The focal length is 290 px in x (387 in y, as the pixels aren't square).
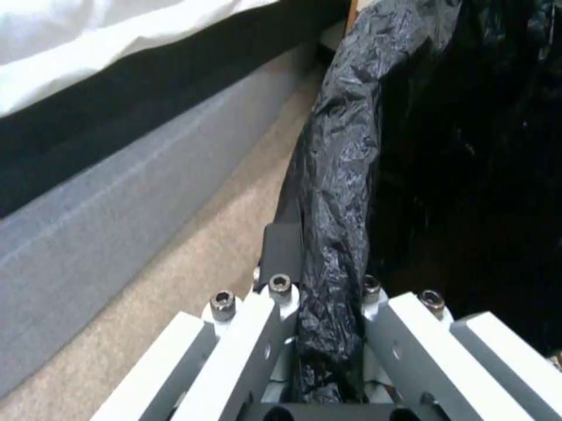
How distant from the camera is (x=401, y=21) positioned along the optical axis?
12.7 centimetres

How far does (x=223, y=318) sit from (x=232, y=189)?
0.59 m

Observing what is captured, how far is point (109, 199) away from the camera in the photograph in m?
0.41

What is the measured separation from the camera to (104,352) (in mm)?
451

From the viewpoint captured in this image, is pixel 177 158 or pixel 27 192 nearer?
pixel 27 192

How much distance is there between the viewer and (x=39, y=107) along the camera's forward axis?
0.30 m

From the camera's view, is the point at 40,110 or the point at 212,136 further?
the point at 212,136

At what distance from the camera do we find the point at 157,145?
0.46m

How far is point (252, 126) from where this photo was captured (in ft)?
2.26

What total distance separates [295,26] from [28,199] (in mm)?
512

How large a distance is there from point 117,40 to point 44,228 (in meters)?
0.20

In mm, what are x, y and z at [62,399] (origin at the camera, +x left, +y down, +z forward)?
(320, 204, 412)

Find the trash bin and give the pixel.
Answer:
(346, 193)

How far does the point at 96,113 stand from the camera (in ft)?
1.18

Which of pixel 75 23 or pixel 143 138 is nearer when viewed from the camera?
pixel 75 23

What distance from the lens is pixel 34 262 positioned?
35.6cm

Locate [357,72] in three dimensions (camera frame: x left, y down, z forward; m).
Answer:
(-0.031, -0.044, 0.118)

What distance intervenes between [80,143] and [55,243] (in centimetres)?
10.3
